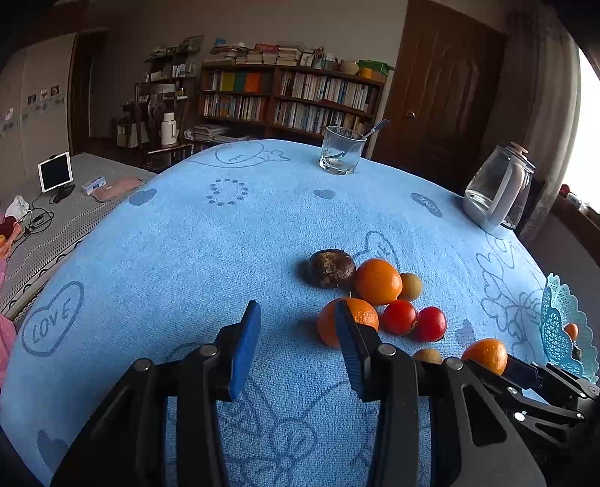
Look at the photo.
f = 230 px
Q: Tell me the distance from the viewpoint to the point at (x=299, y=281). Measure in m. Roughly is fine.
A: The camera is 0.19 m from the point at (x=299, y=281).
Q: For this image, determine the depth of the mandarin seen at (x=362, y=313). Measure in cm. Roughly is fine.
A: 14 cm or so.
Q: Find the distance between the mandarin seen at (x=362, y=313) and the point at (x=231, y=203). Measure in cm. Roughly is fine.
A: Close to 18 cm.
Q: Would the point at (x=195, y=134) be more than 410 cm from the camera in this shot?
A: no
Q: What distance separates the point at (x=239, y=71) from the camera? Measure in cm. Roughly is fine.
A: 154 cm from the camera.
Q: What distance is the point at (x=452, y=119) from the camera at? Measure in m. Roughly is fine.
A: 1.28 m, roughly.
